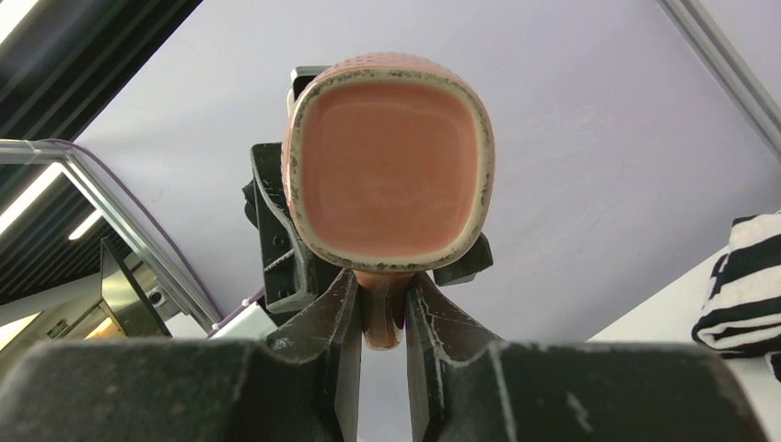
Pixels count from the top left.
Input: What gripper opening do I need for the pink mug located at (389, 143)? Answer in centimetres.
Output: 5.5 cm
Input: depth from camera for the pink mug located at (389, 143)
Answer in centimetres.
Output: 9.8 cm
